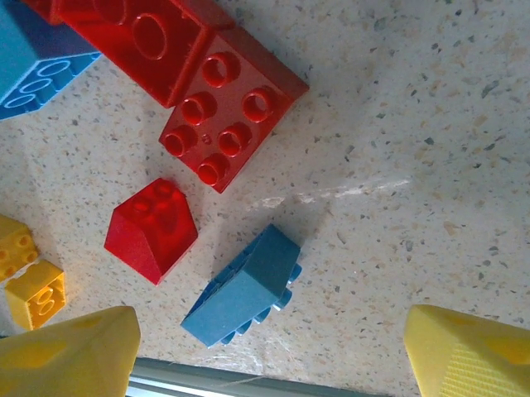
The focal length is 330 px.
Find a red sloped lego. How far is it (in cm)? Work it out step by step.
Pixel: (151, 233)
Endpoints: (123, 261), (182, 193)
Size in pixels = √((182 - 123)² + (261 - 193)²) = 90 px
Physical size ≈ 4.1 cm
Distance = focal length · physical size / size in pixels = 330 · 4.1 / 90 = 15.0 cm
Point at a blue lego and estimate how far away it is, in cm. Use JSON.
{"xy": [240, 297], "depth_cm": 13.2}
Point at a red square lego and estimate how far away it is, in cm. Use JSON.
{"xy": [155, 39], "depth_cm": 10.0}
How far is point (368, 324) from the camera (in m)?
0.158
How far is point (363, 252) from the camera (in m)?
0.138
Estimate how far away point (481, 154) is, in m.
0.102
